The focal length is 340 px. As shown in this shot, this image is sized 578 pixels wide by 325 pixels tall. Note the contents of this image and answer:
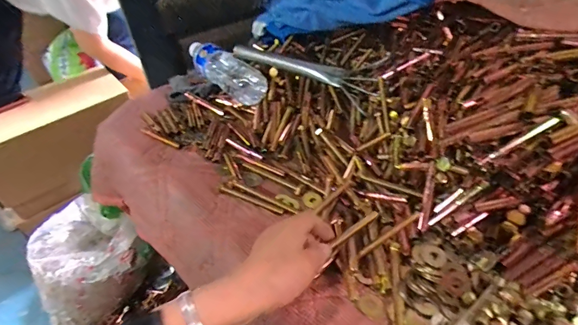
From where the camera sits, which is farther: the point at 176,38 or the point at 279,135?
the point at 176,38

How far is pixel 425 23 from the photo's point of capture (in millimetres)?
577

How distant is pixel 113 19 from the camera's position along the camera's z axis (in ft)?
3.49

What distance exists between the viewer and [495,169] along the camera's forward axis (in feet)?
1.22

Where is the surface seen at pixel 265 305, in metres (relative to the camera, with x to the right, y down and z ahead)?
(-0.020, 0.118, 0.286)

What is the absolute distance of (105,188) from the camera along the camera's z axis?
0.70 metres

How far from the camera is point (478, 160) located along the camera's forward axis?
385 millimetres

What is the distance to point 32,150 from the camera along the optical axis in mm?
809

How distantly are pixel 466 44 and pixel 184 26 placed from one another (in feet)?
2.05

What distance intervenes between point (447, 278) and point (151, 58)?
78.8cm

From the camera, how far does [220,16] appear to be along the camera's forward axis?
868 mm

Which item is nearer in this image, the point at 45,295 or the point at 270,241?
the point at 270,241

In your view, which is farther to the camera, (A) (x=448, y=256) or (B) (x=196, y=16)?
(B) (x=196, y=16)

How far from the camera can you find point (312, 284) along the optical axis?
0.37 meters

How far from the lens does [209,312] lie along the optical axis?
276 mm

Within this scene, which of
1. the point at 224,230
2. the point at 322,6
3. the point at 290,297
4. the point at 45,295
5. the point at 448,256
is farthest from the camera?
the point at 45,295

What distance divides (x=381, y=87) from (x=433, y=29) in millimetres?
166

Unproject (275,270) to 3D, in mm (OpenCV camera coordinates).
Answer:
(-12, 93, 297)

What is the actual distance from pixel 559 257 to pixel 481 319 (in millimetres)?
103

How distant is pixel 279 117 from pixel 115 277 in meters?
0.53

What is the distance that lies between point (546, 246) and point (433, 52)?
12.22 inches

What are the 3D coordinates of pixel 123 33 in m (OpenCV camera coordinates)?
(-0.572, -0.446, 1.192)

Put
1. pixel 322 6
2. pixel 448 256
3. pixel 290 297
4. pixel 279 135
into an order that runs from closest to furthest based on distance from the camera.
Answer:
pixel 290 297 → pixel 448 256 → pixel 279 135 → pixel 322 6
